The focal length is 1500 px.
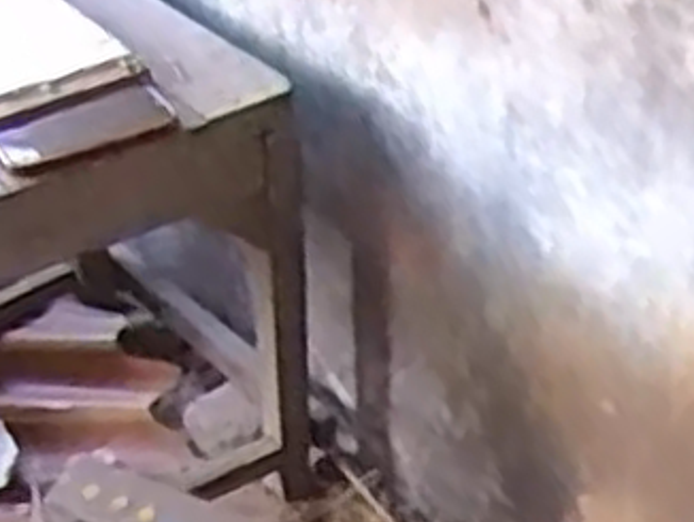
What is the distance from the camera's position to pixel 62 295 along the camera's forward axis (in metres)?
1.591

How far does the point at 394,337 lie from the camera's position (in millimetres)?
1291

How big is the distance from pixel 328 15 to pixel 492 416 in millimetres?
348

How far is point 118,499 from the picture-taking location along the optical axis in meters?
1.265

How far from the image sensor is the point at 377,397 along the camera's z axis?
1286 millimetres

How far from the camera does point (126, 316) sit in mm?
1542

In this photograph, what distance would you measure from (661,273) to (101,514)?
556 mm

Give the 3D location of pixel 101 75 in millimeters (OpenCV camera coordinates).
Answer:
(-194, -146, 1181)

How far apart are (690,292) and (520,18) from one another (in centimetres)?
20.8

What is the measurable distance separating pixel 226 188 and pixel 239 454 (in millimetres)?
355

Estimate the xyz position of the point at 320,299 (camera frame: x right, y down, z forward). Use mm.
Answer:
(-23, 34, 1311)

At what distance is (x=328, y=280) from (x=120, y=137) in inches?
10.17

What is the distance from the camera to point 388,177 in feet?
3.848

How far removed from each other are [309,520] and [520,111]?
1.671 ft

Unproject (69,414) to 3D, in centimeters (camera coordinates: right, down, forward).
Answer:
(-28.5, 15.7, 152.7)

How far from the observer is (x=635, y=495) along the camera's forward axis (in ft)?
3.620

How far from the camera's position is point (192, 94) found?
1149 millimetres

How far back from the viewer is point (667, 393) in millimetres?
1023
